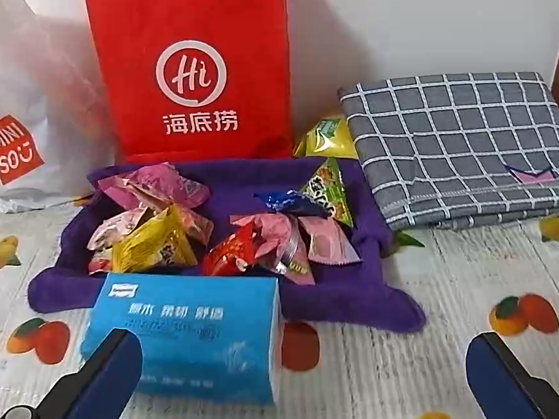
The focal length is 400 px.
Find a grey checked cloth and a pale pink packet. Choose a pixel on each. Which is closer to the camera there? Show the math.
Grey checked cloth: pixel (456, 151), depth ≈ 49.1 cm
Pale pink packet: pixel (330, 247), depth ≈ 39.1 cm
Depths: 39.1 < 49.1
Closer to the camera: pale pink packet
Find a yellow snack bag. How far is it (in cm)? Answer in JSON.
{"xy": [158, 241], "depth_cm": 36.3}
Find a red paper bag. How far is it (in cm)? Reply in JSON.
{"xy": [194, 46], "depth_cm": 40.2}
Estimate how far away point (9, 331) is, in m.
0.331
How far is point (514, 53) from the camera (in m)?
0.534
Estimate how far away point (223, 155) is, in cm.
49.9
